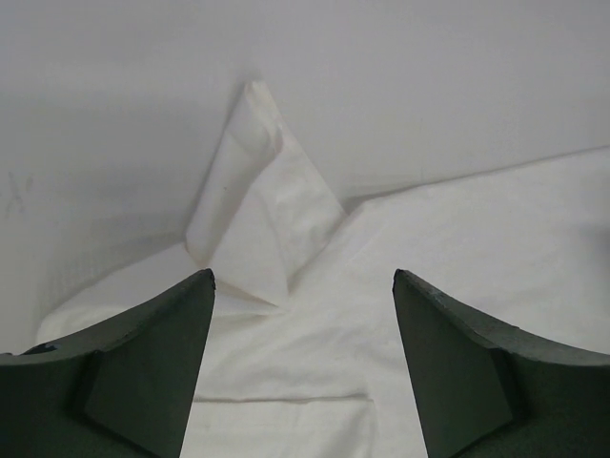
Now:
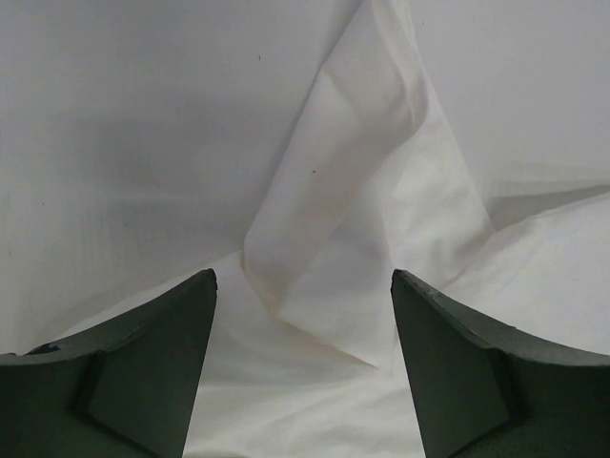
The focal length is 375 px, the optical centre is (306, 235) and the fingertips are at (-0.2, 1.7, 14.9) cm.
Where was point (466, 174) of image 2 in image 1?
[324, 184]
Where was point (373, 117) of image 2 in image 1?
[256, 154]
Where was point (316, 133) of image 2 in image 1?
[225, 166]
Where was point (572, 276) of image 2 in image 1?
[407, 243]
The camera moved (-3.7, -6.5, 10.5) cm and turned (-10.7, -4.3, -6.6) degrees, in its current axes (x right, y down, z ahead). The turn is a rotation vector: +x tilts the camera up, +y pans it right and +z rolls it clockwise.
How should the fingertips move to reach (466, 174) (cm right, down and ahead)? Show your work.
In image 1: (324, 184)
Lens distortion: small
With the camera's turn undone = (324, 184) rotated by (10.7, 4.3, 6.6) degrees = (364, 114)
Parallax in x = 364 - 466 = -102 px
Pixels from centre = 364 - 306 = 58 px
Depth = (focal length * move right - pixels from centre * move ahead) / parallax = (375 * (-3.7) - 58 * 10.5) / (-102) = (-1387.5 - 609) / (-102) = -1996.5 / (-102) = 19.6 cm
Right of the camera = (x - centre x) * depth / focal length = (466 - 306) * 19.6 / 375 = 8.4 cm
Down from the camera = (y - centre y) * depth / focal length = (174 - 235) * 19.6 / 375 = -3.2 cm
From the fingertips = (right, down, depth) - fingertips = (8.4, -3.2, 19.6) - (-0.2, 1.7, 14.9) = (8.6, -4.9, 4.7) cm
Between the fingers? no
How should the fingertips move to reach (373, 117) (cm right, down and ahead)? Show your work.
In image 1: (256, 154)
Lens distortion: small
With the camera's turn undone = (256, 154) rotated by (10.7, 4.3, 6.6) degrees = (297, 74)
Parallax in x = 297 - 373 = -76 px
Pixels from centre = 297 - 306 = -9 px
Depth = (focal length * move right - pixels from centre * move ahead) / parallax = (375 * (-3.7) - (-9) * 10.5) / (-76) = (-1387.5 - (-94.5)) / (-76) = -1293 / (-76) = 17.0 cm
Right of the camera = (x - centre x) * depth / focal length = (373 - 306) * 17.0 / 375 = 3.0 cm
Down from the camera = (y - centre y) * depth / focal length = (117 - 235) * 17.0 / 375 = -5.3 cm
From the fingertips = (right, down, depth) - fingertips = (3.0, -5.3, 17.0) - (-0.2, 1.7, 14.9) = (3.2, -7.0, 2.1) cm
Between the fingers? no
